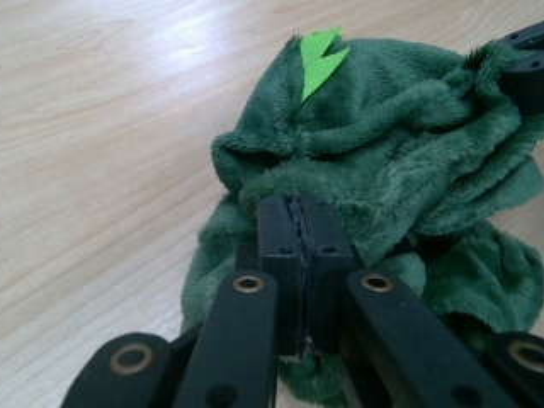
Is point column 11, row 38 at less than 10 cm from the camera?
No
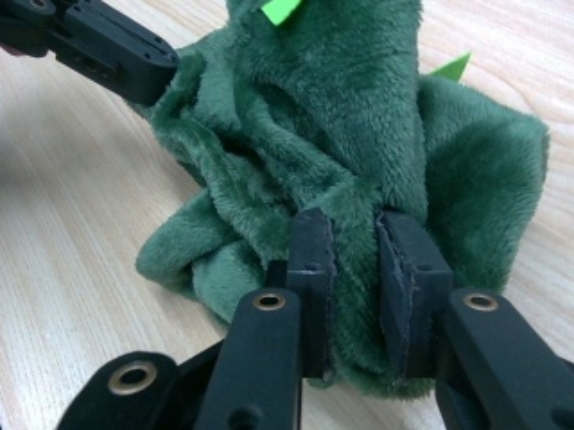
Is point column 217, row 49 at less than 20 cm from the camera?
Yes
